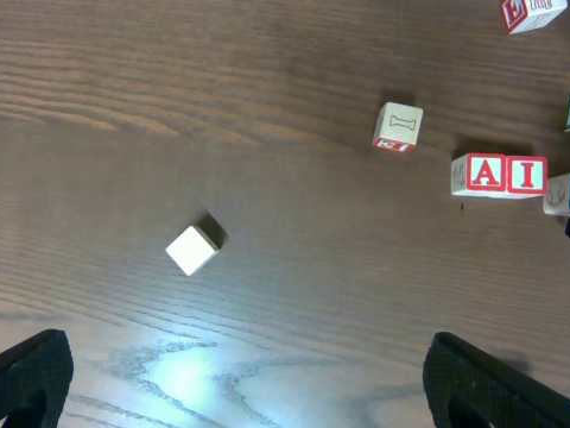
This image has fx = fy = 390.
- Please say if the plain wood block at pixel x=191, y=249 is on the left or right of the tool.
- left
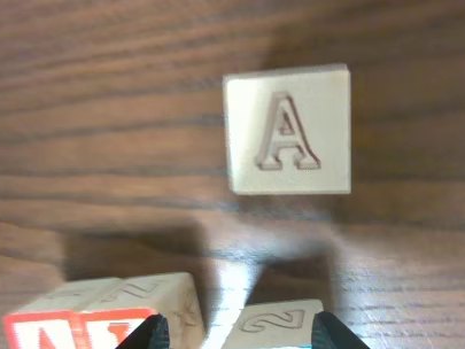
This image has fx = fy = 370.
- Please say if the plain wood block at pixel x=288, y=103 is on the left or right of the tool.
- right
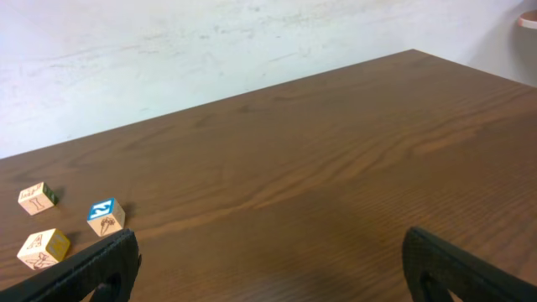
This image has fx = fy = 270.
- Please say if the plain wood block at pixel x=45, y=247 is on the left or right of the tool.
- left
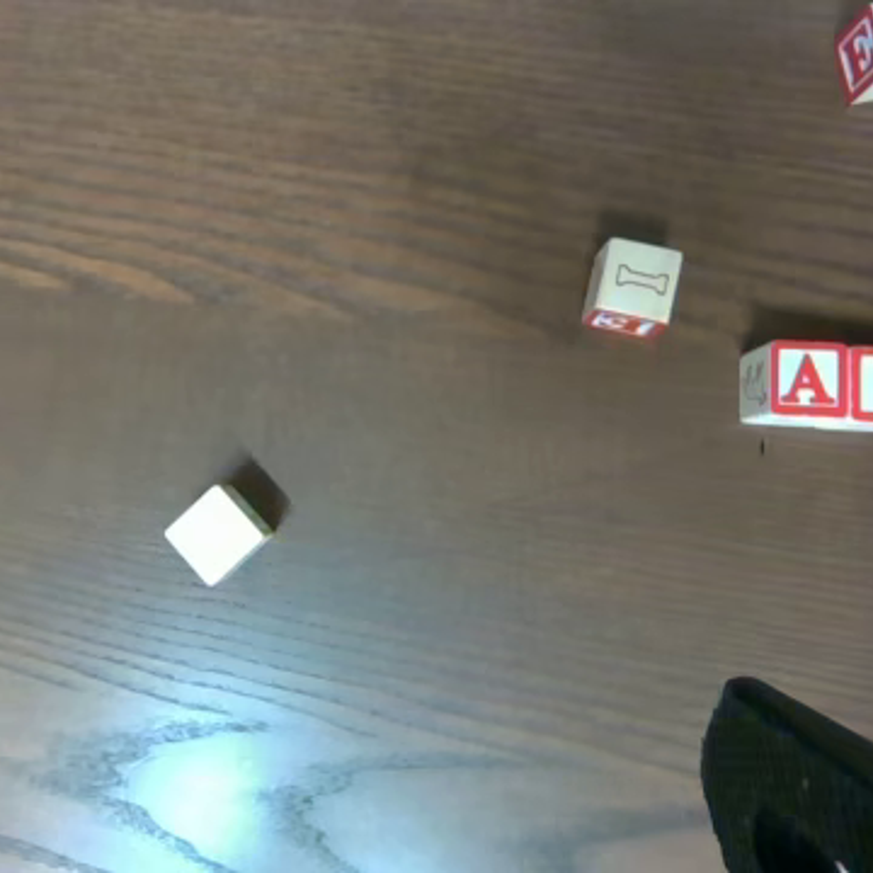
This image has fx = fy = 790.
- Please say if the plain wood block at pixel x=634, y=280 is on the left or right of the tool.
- right
